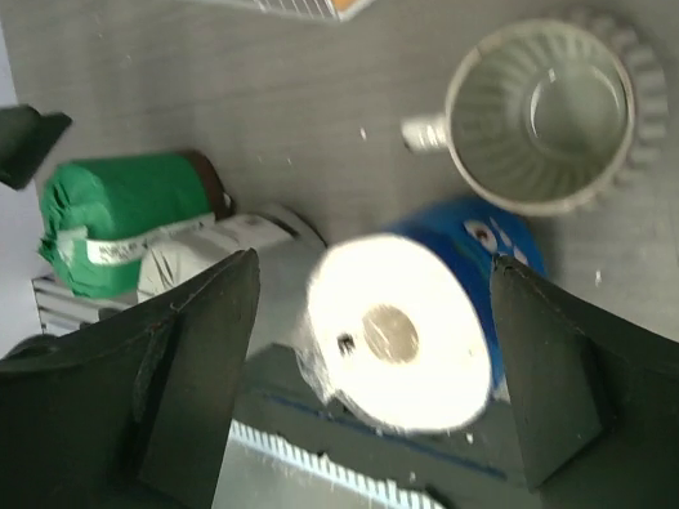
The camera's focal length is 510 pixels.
- If the green roll at (x=105, y=206) tows the paper towel roll at (x=400, y=351) behind it, which way is the pair heading in the image, right or left?
= left
- For which would a laser rangefinder at the camera measure a longer light flight time: the green roll at (x=105, y=206) or the paper towel roll at (x=400, y=351)?
= the green roll
- Would the left arm have the shorter reach to the green roll at (x=105, y=206), if arms stood at the photo's left and right edges?
= yes
